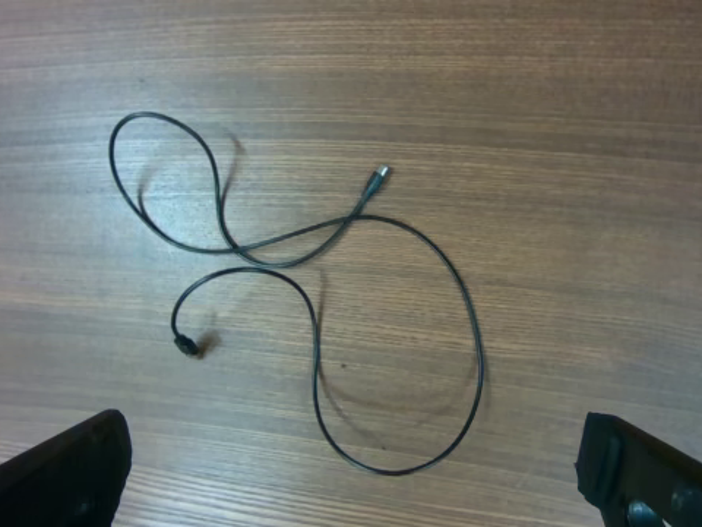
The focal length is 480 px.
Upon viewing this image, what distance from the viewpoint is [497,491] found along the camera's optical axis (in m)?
0.35

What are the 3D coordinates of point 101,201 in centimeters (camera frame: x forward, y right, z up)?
(40.2, -20.9, 5.2)

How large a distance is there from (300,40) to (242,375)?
26.8cm

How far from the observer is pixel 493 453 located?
0.35m

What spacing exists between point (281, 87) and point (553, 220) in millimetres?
230

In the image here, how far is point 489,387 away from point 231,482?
220 millimetres

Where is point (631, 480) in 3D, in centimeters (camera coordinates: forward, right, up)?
(7.9, 4.8, -3.7)

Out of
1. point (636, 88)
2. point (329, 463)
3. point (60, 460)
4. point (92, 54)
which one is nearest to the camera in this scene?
point (60, 460)

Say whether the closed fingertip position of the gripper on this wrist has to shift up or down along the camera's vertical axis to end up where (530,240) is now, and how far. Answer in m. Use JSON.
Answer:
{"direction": "up", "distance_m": 0.051}

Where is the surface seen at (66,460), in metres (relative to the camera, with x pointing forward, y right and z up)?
(0.075, -0.045, -0.031)

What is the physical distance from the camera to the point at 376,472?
14.35 inches

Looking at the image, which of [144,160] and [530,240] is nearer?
[530,240]

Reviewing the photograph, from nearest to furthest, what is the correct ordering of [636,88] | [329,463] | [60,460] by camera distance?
1. [60,460]
2. [636,88]
3. [329,463]

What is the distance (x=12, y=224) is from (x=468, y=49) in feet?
1.34

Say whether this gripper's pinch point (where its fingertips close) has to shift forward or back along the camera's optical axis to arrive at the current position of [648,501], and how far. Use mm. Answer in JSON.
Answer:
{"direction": "back", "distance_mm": 19}

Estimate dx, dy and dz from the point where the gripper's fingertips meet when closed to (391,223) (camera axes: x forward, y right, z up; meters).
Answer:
(0.263, 0.029, 0.065)

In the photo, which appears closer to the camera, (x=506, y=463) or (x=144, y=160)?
(x=506, y=463)

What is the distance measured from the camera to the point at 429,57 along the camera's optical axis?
0.35 m

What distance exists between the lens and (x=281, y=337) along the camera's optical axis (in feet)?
1.23

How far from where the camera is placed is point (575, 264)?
0.34 m

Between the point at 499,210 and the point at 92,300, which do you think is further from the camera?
the point at 92,300

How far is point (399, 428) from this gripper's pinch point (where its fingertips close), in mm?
283

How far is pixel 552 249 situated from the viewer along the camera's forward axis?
13.33 inches

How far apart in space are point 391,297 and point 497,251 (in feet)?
0.28

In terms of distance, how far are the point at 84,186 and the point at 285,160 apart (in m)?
0.18

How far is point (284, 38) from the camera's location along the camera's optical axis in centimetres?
37.1

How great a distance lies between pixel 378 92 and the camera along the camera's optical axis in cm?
35.9
